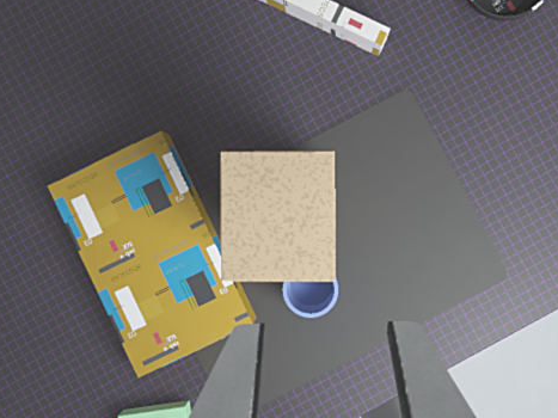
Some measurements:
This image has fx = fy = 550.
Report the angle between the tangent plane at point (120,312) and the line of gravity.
90 degrees

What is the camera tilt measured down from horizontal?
85 degrees

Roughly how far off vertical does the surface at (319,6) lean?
89 degrees

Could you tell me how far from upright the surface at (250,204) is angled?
90 degrees

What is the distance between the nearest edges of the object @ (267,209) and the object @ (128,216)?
0.037 metres

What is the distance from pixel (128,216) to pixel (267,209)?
0.274 metres

